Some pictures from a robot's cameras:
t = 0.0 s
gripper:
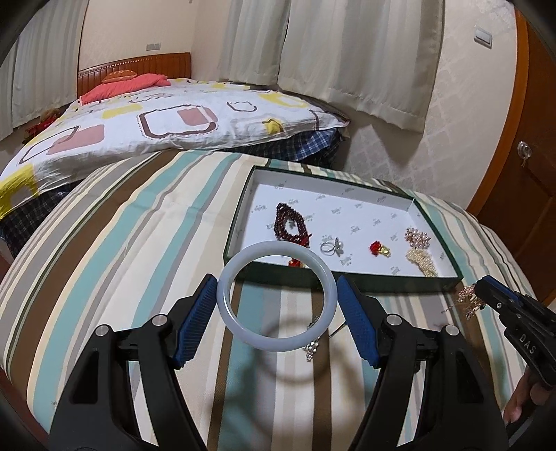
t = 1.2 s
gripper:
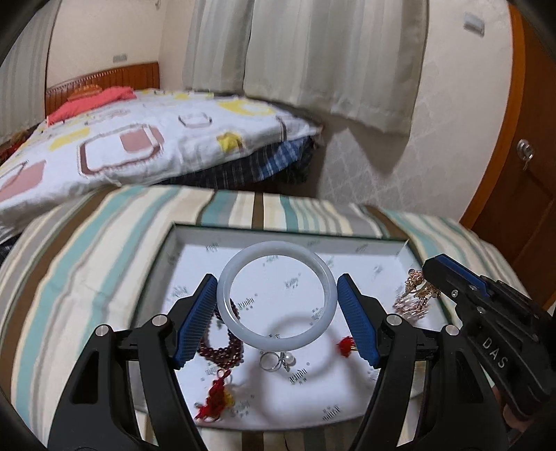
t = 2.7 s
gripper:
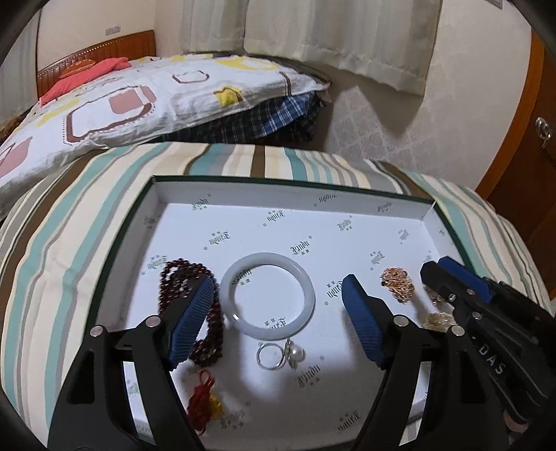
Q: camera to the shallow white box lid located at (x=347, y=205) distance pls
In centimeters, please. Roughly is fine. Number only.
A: 22
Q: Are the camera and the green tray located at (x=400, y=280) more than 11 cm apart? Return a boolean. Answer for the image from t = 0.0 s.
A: true
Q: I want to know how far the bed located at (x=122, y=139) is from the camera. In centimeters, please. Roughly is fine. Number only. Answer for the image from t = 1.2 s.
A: 46
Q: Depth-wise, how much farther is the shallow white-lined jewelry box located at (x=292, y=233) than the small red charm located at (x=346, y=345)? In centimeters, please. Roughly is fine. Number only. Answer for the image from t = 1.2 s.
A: 9
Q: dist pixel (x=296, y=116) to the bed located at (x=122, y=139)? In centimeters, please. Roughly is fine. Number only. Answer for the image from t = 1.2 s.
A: 69
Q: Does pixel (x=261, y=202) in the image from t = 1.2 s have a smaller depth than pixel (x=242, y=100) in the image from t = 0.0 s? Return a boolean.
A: true
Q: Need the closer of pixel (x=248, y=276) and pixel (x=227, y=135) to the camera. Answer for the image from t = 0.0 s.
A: pixel (x=248, y=276)
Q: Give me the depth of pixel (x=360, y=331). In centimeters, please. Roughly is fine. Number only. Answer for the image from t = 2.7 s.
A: 8
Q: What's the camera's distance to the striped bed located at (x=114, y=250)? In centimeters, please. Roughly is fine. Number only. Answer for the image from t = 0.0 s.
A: 21
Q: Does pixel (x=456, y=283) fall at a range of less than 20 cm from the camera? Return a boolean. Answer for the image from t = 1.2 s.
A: true
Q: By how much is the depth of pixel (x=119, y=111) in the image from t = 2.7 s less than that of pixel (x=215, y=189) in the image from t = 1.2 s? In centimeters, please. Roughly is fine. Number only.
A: 32
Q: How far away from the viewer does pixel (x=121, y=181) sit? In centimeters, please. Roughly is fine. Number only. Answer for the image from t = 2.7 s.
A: 22
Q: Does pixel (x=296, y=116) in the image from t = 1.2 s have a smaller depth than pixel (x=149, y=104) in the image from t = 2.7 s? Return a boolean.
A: false
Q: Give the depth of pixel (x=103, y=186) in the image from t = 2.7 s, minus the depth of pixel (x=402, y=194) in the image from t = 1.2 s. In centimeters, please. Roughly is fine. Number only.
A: -56
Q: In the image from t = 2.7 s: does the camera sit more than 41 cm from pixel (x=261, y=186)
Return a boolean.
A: false
